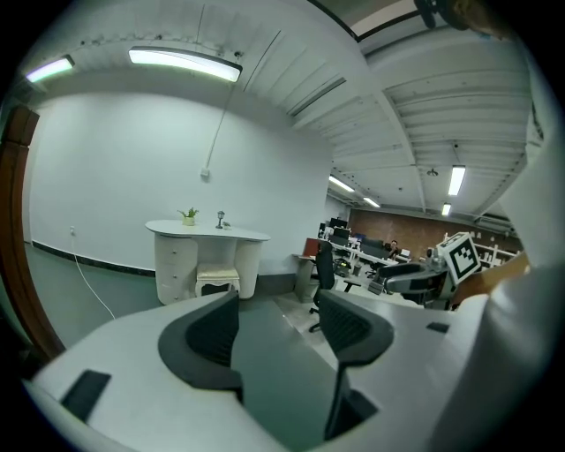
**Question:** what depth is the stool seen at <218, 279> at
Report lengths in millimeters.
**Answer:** 1078

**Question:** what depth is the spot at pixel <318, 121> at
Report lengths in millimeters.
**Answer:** 1898

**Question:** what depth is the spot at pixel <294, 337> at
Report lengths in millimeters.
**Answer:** 1042

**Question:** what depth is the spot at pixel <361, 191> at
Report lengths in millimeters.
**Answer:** 4514

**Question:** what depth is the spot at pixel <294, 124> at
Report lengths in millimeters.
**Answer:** 1875

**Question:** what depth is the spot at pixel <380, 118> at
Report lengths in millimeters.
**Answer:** 1381

